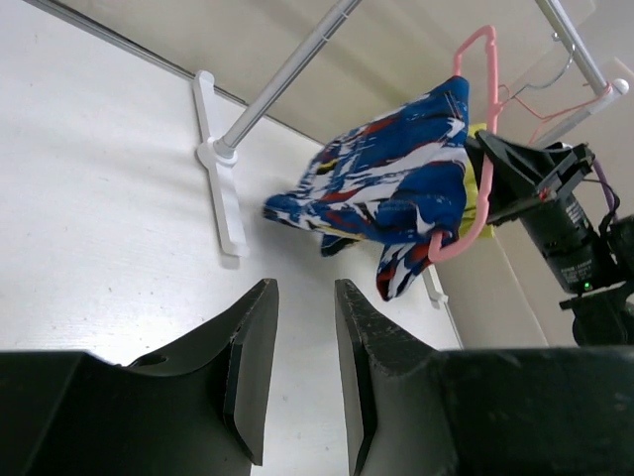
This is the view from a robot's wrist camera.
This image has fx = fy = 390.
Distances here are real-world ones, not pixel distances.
### What's the as-the-crow-flies distance from point column 596, row 257 to point column 349, row 311?
39.6cm

### Which of these is closer to the viewer: point column 188, row 248 or point column 265, row 80?
point column 188, row 248

### Point column 596, row 257 is how far from the camera?
39.1cm

